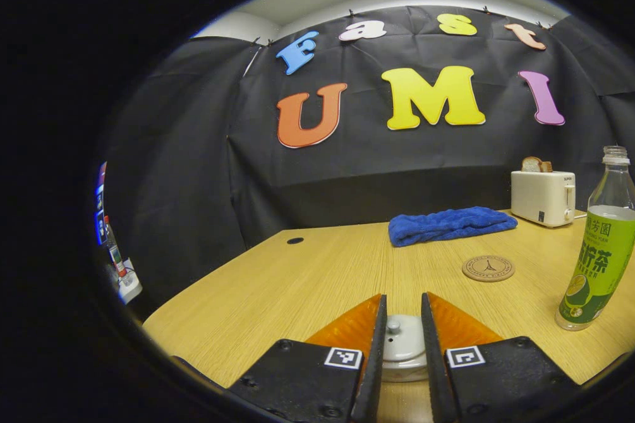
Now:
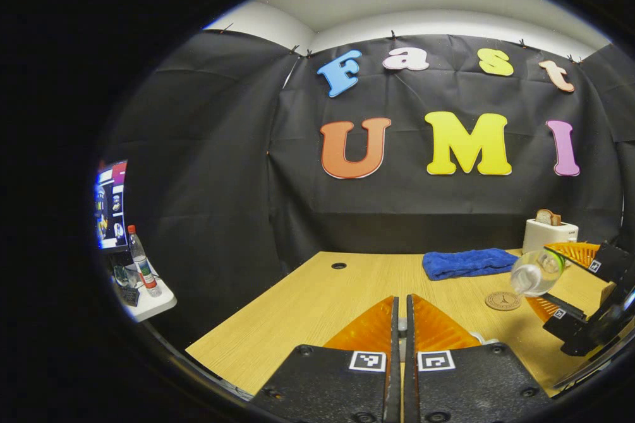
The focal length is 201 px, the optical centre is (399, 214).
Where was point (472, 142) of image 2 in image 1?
[436, 93]
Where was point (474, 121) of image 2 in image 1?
[436, 74]
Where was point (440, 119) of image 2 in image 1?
[398, 75]
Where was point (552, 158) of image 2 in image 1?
[531, 106]
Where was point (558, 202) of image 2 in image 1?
[546, 153]
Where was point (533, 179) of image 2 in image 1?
[512, 128]
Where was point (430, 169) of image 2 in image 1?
[391, 124]
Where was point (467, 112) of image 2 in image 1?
[428, 66]
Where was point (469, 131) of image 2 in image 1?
[432, 83]
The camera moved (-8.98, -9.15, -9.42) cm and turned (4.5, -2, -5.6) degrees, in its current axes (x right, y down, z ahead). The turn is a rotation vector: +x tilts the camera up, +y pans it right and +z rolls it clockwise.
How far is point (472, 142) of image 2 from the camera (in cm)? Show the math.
In image 1: (436, 93)
Lens distortion: too large to triangulate
Depth ~ 67.8 cm
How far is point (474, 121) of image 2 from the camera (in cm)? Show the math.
In image 1: (436, 74)
Lens distortion: too large to triangulate
Depth ~ 67.5 cm
